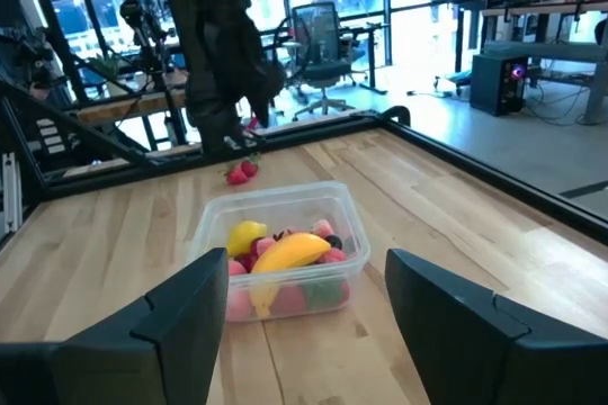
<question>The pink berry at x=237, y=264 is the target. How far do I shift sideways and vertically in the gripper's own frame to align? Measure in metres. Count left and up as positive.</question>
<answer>[0.058, -0.136]</answer>
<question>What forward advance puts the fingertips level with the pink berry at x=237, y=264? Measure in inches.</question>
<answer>9.2</answer>
